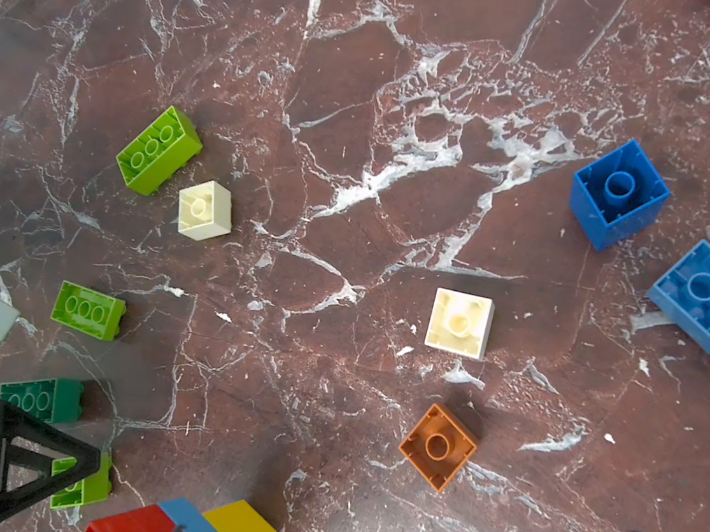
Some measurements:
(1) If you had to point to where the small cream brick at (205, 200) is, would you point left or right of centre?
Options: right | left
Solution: left
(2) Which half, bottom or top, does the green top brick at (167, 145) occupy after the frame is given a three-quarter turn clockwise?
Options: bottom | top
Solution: bottom
